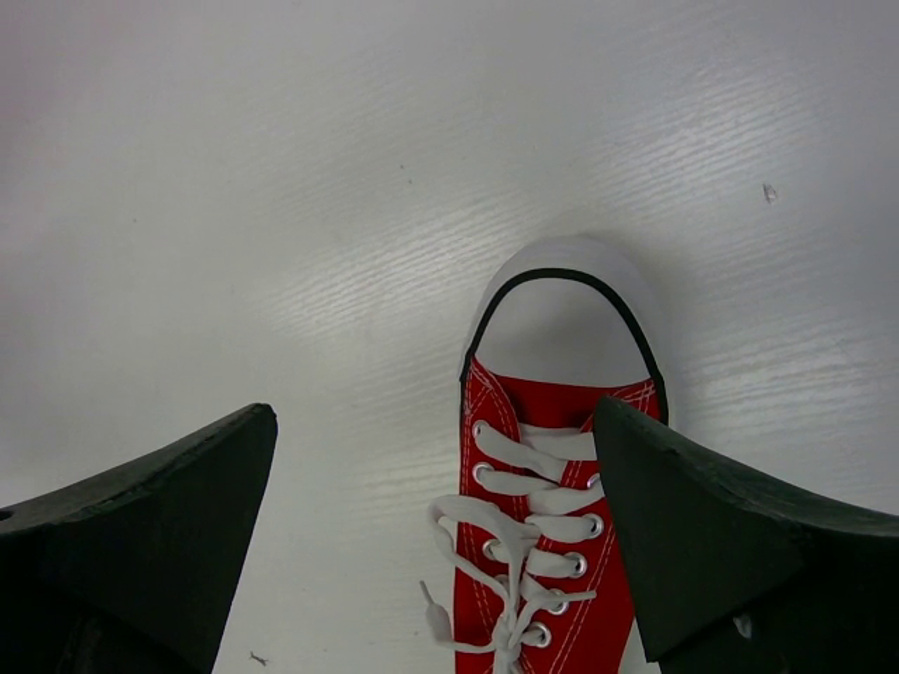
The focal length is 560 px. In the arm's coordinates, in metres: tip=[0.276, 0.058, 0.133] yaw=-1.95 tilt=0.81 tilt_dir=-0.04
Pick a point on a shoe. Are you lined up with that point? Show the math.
Shoe: pixel (556, 340)
Spot straight below the gripper: (495, 371)
Error right in the image ≈ 0.023 m
Error up in the image ≈ 0.012 m
Image right, in the arm's axes = (cos(yaw), sin(yaw)) = (cos(-1.95), sin(-1.95)) = (-0.370, -0.929)
Image up, in the arm's axes = (-sin(yaw), cos(yaw)) = (0.929, -0.370)
Move = error right × image right + error up × image up = 0.023 × (-0.370, -0.929) + 0.012 × (0.929, -0.370) = (0.003, -0.026) m
Target = tip + move = (0.276, 0.058) + (0.003, -0.026) = (0.279, 0.032) m
Distance to move = √(0.003² + (-0.026)²) = 0.026 m
Lined up (within 0.02 m)? 0.026 ≥ 0.02, so no
